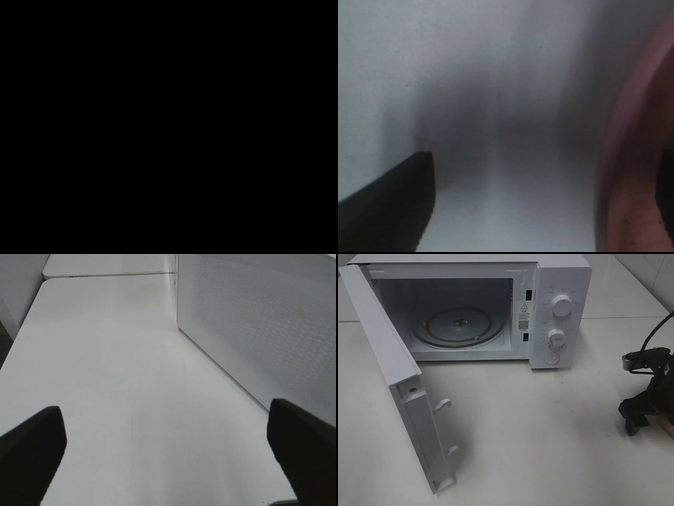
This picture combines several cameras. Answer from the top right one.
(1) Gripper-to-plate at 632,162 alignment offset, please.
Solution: 3.1 cm right; 0.5 cm up.
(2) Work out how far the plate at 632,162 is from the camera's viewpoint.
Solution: 11.9 cm.
